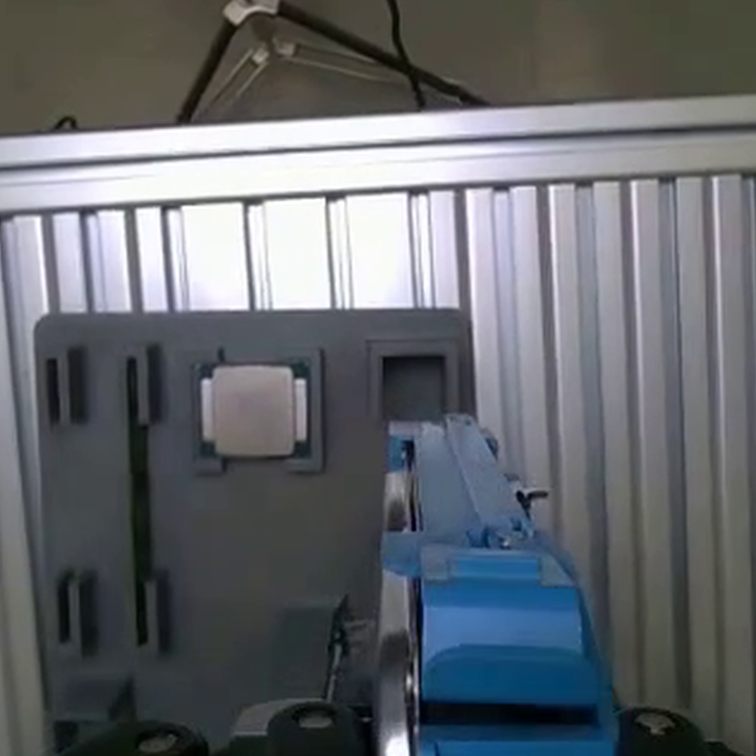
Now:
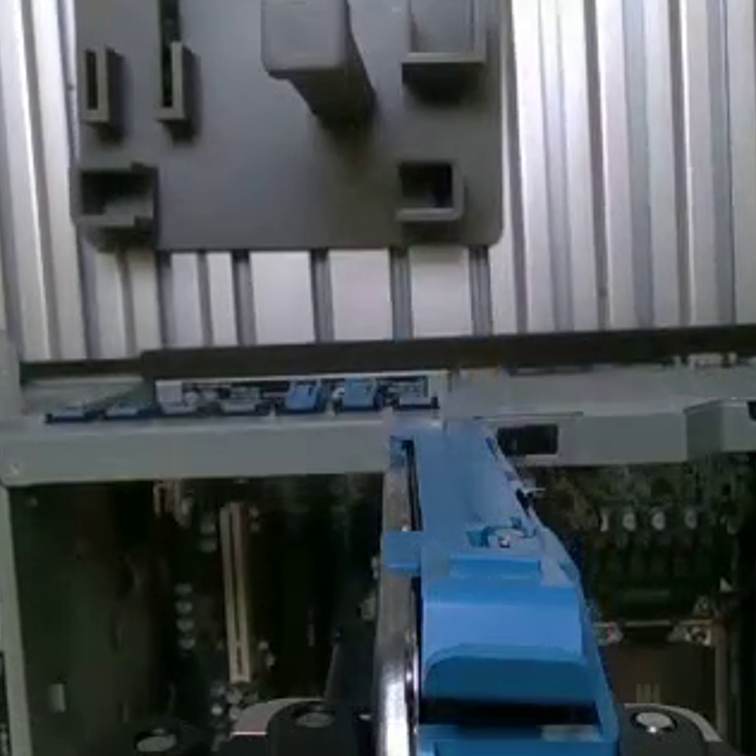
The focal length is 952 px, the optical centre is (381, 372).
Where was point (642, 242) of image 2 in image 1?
hidden
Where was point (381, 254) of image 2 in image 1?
out of view
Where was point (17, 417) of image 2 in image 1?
out of view
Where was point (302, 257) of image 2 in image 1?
out of view
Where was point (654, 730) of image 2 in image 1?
on the gripper
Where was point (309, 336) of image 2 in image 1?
out of view
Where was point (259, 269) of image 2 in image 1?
out of view
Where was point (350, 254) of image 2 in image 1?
out of view
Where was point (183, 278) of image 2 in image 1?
out of view
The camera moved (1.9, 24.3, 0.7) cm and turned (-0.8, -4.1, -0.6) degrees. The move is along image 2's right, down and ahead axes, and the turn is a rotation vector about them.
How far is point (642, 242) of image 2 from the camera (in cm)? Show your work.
In image 1: hidden, so can't triangulate
Depth ≈ 45.6 cm
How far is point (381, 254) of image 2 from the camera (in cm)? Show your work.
In image 1: out of view, so can't triangulate
Depth ≈ 46.3 cm
